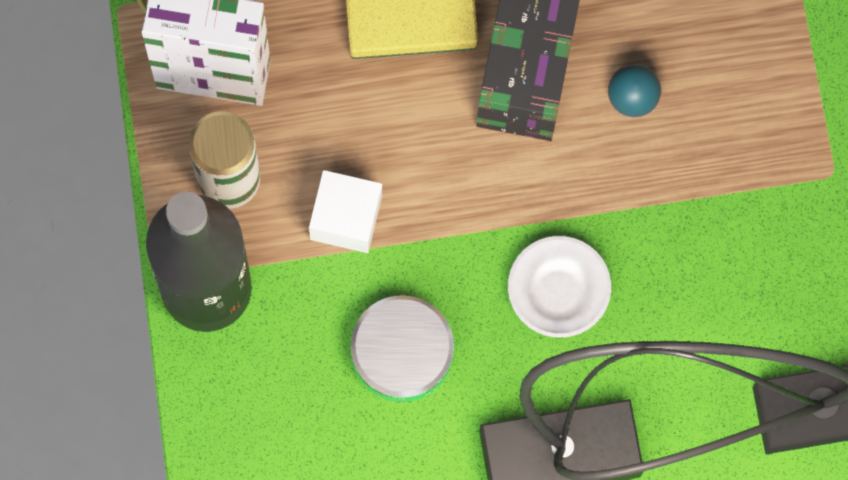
The scene depth at the bowl located at <559, 286> is 2.9 meters.
Straight-line distance, the spot at <750, 266> to the bottle located at <199, 262>: 0.5 meters.
The spot at <189, 356> is at a depth of 2.9 meters.
The depth of the can located at <402, 348> is 2.8 meters.
The range from the camera to the bottle located at <199, 262> is 2.7 meters.
